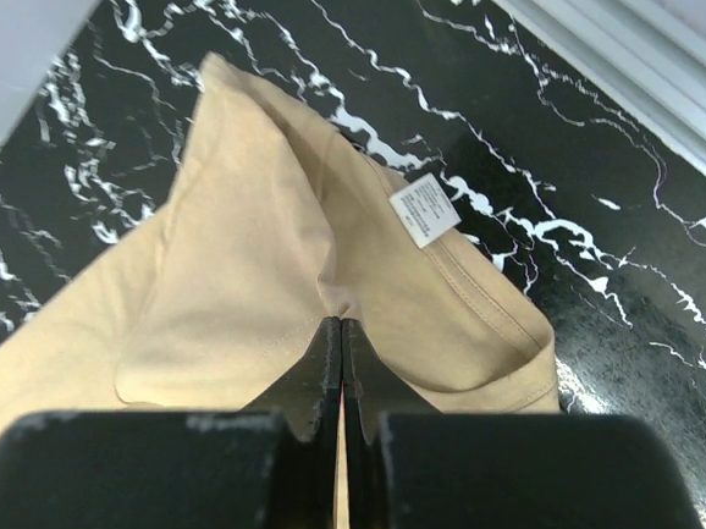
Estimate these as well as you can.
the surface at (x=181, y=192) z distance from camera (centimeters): 31
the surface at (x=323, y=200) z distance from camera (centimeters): 27
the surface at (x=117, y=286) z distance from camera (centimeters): 34
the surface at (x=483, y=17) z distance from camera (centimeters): 26
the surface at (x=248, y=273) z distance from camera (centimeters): 27
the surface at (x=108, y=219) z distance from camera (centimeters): 35
